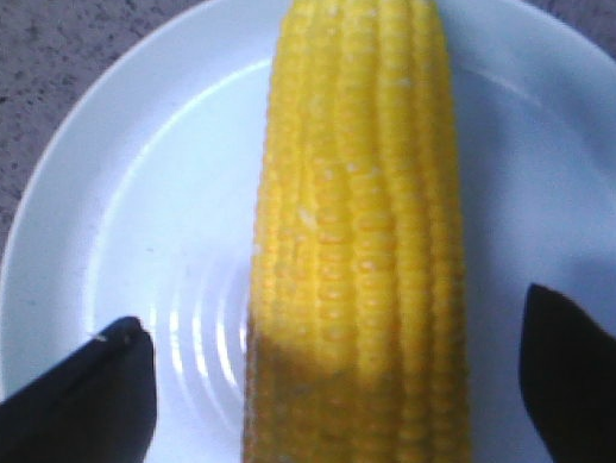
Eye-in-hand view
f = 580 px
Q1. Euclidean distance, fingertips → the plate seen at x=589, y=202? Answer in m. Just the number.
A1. 0.075

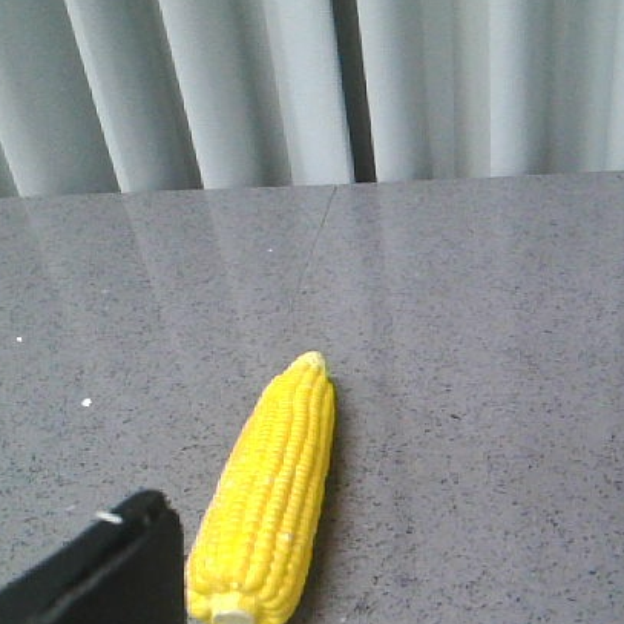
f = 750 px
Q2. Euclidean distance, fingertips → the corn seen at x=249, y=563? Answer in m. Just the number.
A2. 0.212

